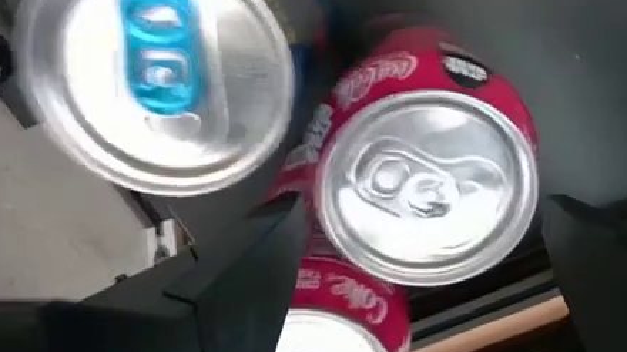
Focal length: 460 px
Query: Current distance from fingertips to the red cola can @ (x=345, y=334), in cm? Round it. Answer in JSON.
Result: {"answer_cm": 5}
